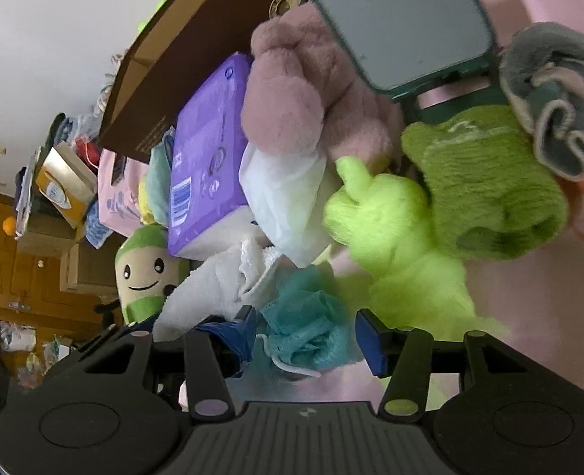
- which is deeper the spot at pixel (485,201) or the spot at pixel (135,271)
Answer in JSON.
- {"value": "spot at pixel (135,271)"}
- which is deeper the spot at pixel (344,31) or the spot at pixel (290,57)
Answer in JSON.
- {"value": "spot at pixel (290,57)"}
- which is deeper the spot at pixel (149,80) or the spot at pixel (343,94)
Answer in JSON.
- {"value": "spot at pixel (149,80)"}
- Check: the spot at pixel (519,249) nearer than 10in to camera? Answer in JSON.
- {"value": true}
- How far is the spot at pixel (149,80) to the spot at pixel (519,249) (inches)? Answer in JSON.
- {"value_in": 12.5}
